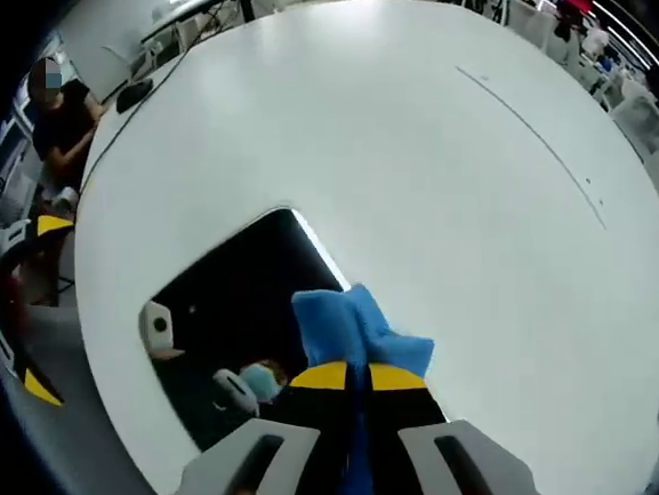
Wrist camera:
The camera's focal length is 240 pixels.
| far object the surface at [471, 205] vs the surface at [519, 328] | surface at [471, 205] |
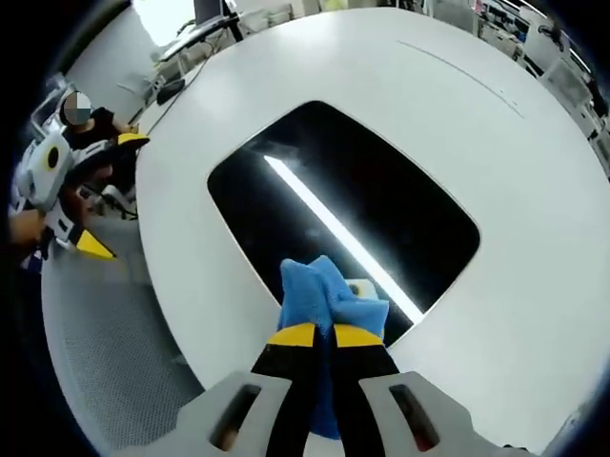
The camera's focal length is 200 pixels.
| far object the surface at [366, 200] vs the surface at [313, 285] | surface at [366, 200] |
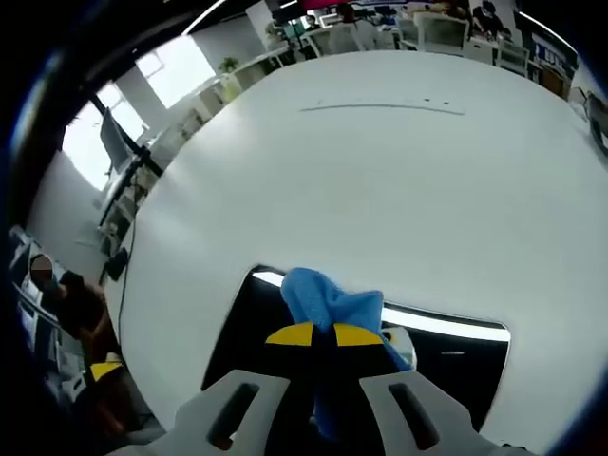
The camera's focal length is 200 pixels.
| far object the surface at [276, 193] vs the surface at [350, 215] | surface at [276, 193] |
